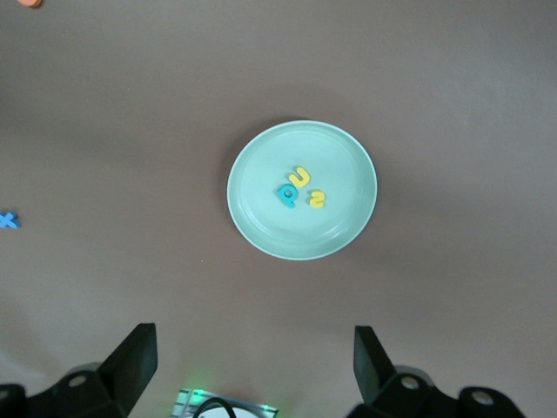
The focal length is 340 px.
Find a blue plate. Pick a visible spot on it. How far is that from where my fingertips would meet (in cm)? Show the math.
Where the fingertips would meet: pixel (258, 333), depth ≈ 16.4 cm
Blue plate: pixel (294, 218), depth ≈ 48.0 cm
Ahead = object depth − fingertip depth = 48.0 − 16.4 = 31.6 cm
Right of the fingertips ≈ 3.1 cm
Down from the fingertips ≈ -4.9 cm
Straight-line distance = √(ahead² + right² + down²) = √(31.6² + 3.1² + (-4.9)²) = 32.1 cm
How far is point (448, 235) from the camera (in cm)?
50.4
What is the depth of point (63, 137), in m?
0.433
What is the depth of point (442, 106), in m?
0.425
